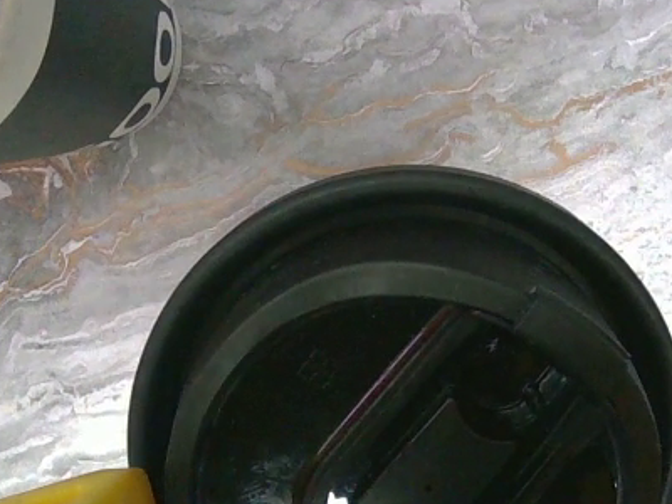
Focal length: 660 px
Input: If the robot clears objects from left to right in the image, which does it pick first, the cup or the black lid?
Output: the cup
Input: Which is horizontally closer to the right edge of the image, the black lid or the cup?
Output: the black lid
